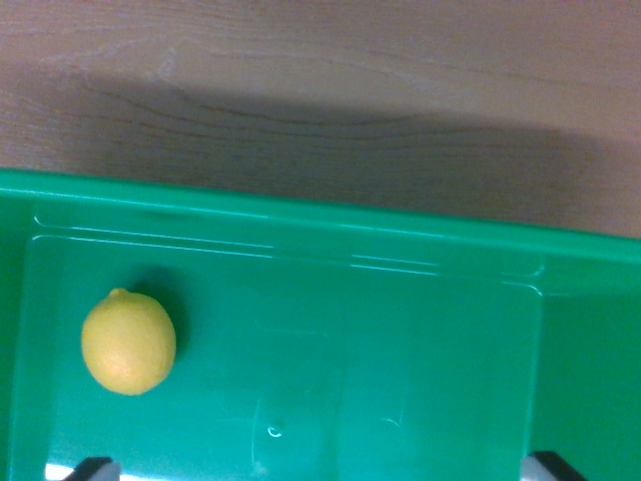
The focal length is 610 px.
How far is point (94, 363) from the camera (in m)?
0.359
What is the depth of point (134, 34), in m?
0.404
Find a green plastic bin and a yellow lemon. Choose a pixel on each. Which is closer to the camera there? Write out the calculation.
Green plastic bin: pixel (359, 345), depth ≈ 41.3 cm
Yellow lemon: pixel (127, 330), depth ≈ 35.7 cm
Comparison: 35.7 < 41.3
Answer: yellow lemon
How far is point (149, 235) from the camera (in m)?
0.404
